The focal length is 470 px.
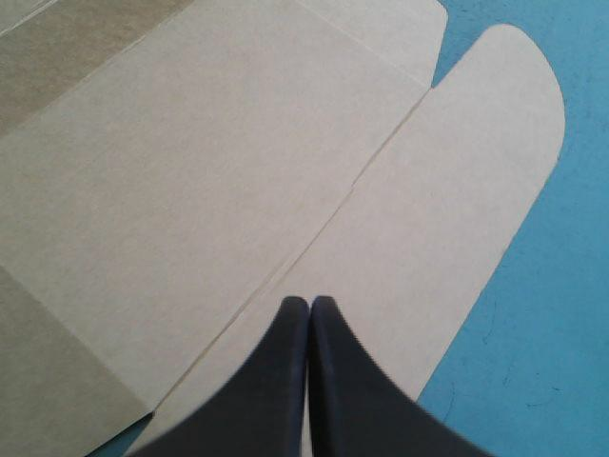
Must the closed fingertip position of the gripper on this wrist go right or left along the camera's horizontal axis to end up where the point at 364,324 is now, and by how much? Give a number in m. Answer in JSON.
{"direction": "right", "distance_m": 0.033}

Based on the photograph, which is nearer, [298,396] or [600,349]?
[298,396]

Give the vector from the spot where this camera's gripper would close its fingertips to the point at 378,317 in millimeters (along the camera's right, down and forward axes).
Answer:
(41, 30, 142)

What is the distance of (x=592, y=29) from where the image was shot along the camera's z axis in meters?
0.410

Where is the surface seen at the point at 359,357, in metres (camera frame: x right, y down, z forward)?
(0.011, 0.029, 0.089)

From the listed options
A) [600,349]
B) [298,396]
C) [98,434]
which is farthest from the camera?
[600,349]

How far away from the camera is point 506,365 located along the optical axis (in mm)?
260

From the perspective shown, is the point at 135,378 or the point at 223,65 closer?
the point at 135,378

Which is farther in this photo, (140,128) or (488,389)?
(140,128)

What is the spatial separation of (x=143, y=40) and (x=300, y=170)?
0.515 feet

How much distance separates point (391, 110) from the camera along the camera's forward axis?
34.1 cm

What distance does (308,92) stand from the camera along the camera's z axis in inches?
13.41

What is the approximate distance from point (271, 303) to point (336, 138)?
12.5cm

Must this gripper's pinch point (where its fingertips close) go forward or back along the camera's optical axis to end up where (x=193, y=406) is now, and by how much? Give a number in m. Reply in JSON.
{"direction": "forward", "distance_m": 0.111}

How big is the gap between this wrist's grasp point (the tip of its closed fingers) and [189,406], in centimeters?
14.2

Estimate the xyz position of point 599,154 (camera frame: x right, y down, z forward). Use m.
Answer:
(0.213, -0.037, 0.341)

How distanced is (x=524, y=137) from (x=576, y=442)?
19.7cm

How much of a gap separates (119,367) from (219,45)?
234 mm

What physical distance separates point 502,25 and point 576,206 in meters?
0.175

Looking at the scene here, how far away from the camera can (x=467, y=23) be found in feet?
1.307

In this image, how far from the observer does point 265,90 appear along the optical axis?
337 mm

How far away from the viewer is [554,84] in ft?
1.217

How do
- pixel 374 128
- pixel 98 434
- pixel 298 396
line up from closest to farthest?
pixel 298 396 < pixel 98 434 < pixel 374 128

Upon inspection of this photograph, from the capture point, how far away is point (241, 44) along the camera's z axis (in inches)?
14.03

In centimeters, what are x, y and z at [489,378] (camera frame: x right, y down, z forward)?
(10.0, 9.3, 25.6)

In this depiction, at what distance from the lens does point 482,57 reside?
0.378 meters

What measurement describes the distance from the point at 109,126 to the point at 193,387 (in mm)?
174
